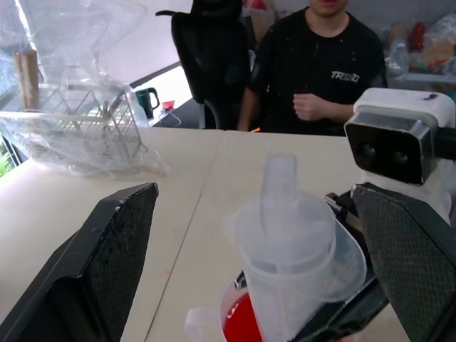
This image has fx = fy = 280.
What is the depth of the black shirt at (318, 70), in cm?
97.5
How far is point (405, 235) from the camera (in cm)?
7.1
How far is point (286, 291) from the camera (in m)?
0.108
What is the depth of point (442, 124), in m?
0.130
